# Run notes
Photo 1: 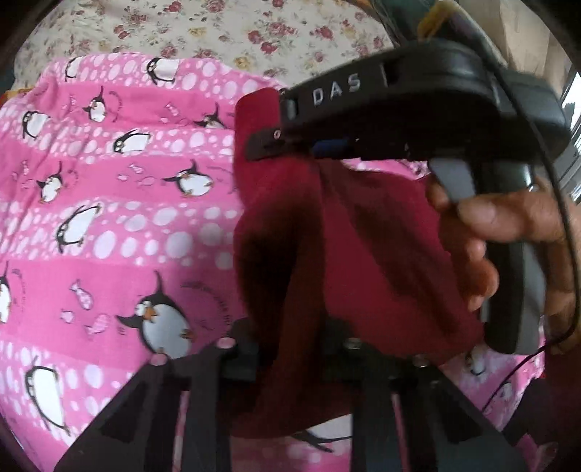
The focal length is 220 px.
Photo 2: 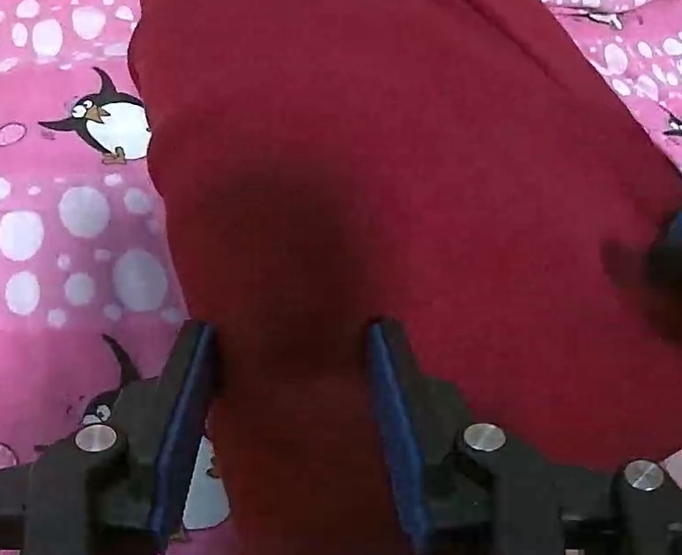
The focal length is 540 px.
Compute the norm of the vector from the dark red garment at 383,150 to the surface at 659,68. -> About 34.3 cm.
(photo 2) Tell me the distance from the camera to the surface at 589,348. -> The camera is 13.8 cm from the surface at 589,348.
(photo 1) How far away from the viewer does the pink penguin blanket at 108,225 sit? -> Its depth is about 13.1 cm.
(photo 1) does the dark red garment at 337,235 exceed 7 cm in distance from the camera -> Yes.
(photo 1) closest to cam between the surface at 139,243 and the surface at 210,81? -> It's the surface at 139,243.
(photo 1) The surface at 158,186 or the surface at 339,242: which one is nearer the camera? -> Going with the surface at 339,242.
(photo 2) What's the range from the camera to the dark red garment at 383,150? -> 14.1 cm, roughly.
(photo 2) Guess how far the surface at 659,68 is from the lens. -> 35.1 cm.
